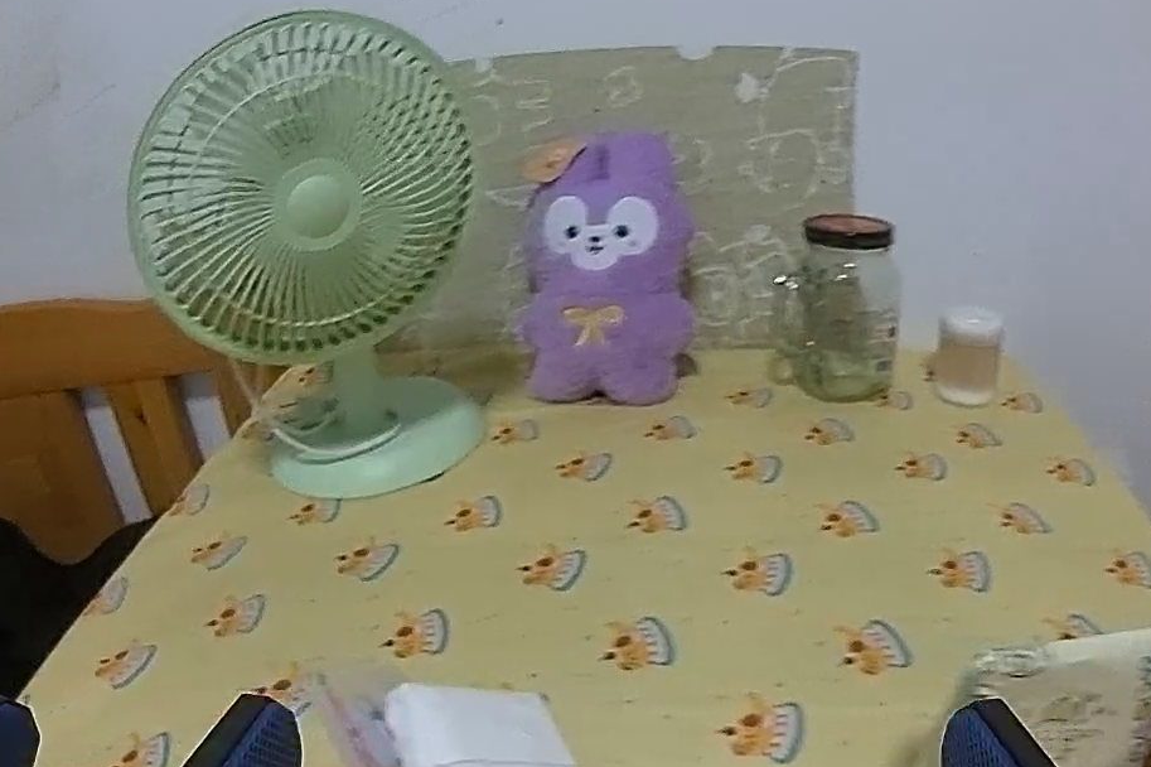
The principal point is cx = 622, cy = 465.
Tell me the coordinates of the green fan in the camera's frame of reference, where the axes are x forward, y right, z up, in millimetres.
Answer:
(375, -174, 165)
Provide the 3D position vector of the purple plush toy in the camera's frame, axes x forward, y right, z up, in millimetres.
Answer:
(591, -9, 125)
